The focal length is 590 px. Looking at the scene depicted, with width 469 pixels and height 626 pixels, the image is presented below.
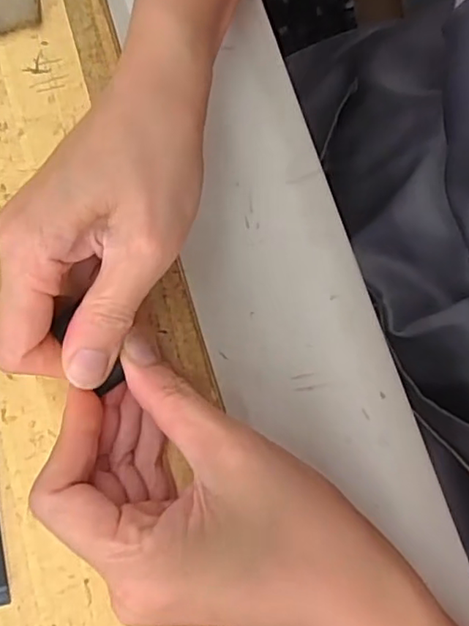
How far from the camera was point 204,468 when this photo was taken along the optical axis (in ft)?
0.686

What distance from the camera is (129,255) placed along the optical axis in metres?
0.199

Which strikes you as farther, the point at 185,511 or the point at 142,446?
the point at 142,446

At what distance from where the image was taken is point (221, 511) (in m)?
0.201

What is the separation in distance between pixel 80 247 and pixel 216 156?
114mm

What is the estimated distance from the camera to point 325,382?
28.6 centimetres

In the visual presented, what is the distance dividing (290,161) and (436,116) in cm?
11.8

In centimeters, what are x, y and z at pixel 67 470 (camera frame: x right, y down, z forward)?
(-5.8, 5.3, 20.0)

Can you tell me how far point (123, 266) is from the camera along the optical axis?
0.660 ft

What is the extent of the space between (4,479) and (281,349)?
0.138m

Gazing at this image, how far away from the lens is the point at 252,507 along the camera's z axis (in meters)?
0.202

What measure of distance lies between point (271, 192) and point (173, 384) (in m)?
0.124

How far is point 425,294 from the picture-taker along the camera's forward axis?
0.366m

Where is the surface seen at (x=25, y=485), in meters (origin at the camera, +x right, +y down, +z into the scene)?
(-0.091, 0.073, 0.251)

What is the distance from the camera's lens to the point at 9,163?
0.266 meters

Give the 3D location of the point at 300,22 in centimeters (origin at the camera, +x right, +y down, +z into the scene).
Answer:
(12.0, -55.3, 108.4)

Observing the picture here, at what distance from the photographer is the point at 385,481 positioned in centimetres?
28.6

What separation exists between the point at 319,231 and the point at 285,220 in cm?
1.7

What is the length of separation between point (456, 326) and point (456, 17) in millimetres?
164
